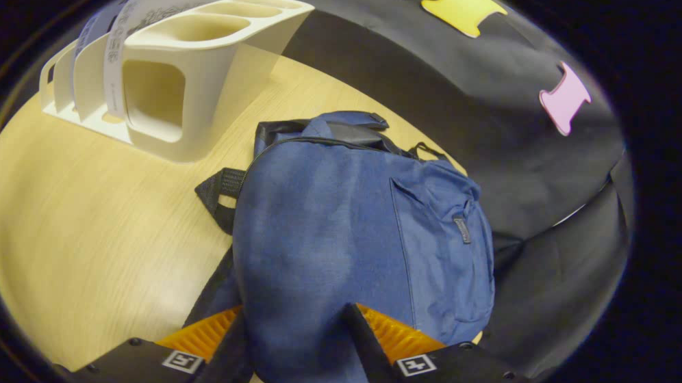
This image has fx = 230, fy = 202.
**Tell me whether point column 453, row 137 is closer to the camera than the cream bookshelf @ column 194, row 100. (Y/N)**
N

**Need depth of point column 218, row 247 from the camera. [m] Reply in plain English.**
Point column 218, row 247 lies at roughly 0.177 m from the camera.

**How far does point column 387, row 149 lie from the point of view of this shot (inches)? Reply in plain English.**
Looking through the camera, point column 387, row 149 is about 12.0 in away.

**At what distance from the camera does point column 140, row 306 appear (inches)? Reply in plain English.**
Relative to the camera, point column 140, row 306 sits at a depth of 4.1 in.

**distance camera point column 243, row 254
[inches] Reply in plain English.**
The depth of point column 243, row 254 is 5.1 in.

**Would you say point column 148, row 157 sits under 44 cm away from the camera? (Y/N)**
Y

